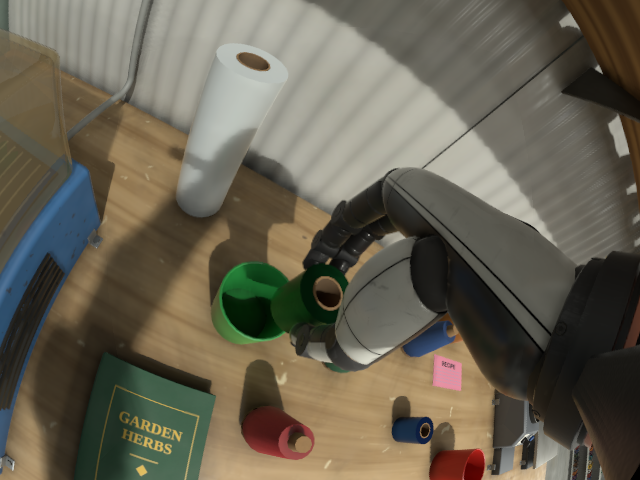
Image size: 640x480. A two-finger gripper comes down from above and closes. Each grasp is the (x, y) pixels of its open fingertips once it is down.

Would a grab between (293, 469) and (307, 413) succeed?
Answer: Yes

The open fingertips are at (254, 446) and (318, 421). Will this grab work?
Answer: Yes

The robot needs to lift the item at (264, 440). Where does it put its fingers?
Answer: [[283, 409], [291, 466]]

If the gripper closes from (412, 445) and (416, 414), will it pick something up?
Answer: Yes

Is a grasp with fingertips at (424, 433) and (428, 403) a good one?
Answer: No

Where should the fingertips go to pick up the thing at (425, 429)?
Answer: [[409, 448], [414, 411]]

